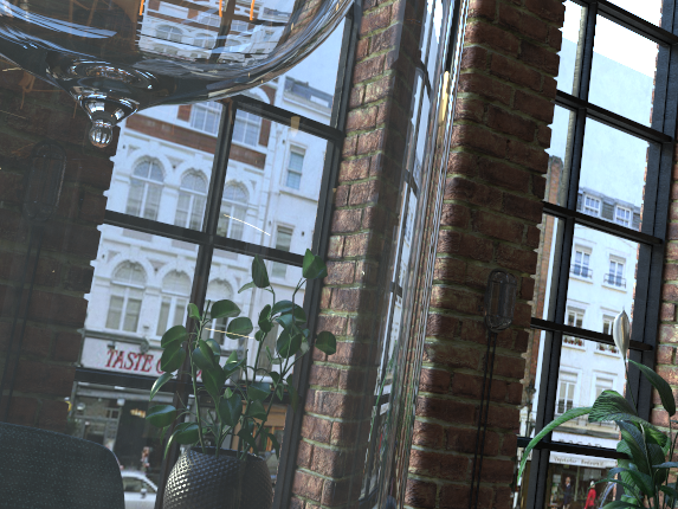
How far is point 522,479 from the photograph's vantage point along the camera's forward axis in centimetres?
312

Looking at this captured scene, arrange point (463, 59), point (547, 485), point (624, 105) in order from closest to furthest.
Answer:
point (463, 59), point (547, 485), point (624, 105)

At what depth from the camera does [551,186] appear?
3.20 m

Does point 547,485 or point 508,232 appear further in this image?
point 547,485

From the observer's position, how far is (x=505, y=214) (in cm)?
265

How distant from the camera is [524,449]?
10.3 ft

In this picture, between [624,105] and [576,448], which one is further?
[624,105]

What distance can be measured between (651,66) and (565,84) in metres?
0.45

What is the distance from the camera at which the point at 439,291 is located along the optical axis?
251 centimetres

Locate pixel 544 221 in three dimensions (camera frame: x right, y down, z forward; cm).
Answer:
(61, -10, 318)

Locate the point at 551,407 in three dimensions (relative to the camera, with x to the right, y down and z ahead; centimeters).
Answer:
(62, 44, 316)

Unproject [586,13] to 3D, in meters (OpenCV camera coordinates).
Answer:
(0.77, -0.76, 3.30)

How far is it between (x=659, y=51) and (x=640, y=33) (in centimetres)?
11

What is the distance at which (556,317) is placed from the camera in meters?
3.20

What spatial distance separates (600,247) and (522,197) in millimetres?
770

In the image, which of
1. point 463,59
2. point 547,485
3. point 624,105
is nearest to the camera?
point 463,59

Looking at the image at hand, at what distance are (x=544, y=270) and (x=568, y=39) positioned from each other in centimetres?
72

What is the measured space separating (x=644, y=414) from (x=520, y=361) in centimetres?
95

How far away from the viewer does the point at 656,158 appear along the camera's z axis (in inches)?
139

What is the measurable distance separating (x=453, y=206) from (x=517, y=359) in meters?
0.43

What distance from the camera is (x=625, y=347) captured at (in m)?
3.04

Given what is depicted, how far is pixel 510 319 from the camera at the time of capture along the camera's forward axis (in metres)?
2.55
